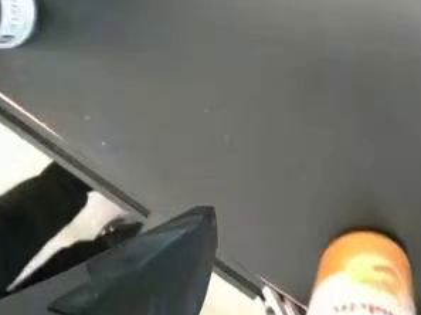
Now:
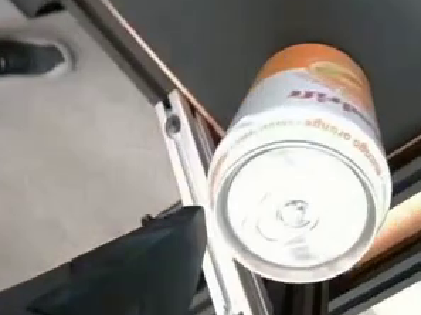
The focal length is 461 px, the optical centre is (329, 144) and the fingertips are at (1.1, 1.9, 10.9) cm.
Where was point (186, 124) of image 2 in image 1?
[278, 310]
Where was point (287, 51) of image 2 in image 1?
[337, 245]
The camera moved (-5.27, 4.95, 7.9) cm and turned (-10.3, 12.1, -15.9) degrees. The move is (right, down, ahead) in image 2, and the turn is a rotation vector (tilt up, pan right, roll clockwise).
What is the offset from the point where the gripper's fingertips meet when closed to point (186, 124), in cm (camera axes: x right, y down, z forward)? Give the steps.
Same point in image 1: (278, 310)
Lens distortion: small
Corrected for the turn = (278, 310) rotated by (10.3, -12.1, 15.9) degrees = (148, 195)
Parallax in y = 195 - 124 = 71 px
Pixels from centre = 195 - 144 = 51 px
Depth = (focal length * move down - pixels from centre * move ahead) / parallax = (461 * 4.95 - 51 * 7.9) / 71 = (2281.95 - 402.9) / 71 = 1879.05 / 71 = 26.5 cm
Right of the camera = (x - centre x) * depth / focal length = (186 - 329) * 26.5 / 461 = -8.2 cm
Down from the camera = (y - centre y) * depth / focal length = (124 - 144) * 26.5 / 461 = -1.1 cm
Offset = (right, down, depth) - fingertips = (-8.2, -1.1, 26.5) - (1.1, 1.9, 10.9) = (-9.3, -3.0, 15.6) cm
Between the fingers? no
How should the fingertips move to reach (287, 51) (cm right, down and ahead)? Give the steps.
Same point in image 1: (337, 245)
Lens distortion: small
Corrected for the turn = (337, 245) rotated by (10.3, -12.1, 15.9) degrees = (224, 147)
Parallax in y = 147 - 51 = 96 px
Pixels from centre = 147 - 144 = 3 px
Depth = (focal length * move down - pixels from centre * move ahead) / parallax = (461 * 4.95 - 3 * 7.9) / 96 = (2281.95 - 23.7) / 96 = 2258.25 / 96 = 23.5 cm
Right of the camera = (x - centre x) * depth / focal length = (287 - 329) * 23.5 / 461 = -2.1 cm
Down from the camera = (y - centre y) * depth / focal length = (51 - 144) * 23.5 / 461 = -4.7 cm
Offset = (right, down, depth) - fingertips = (-2.1, -4.7, 23.5) - (1.1, 1.9, 10.9) = (-3.2, -6.6, 12.6) cm
Between the fingers? no
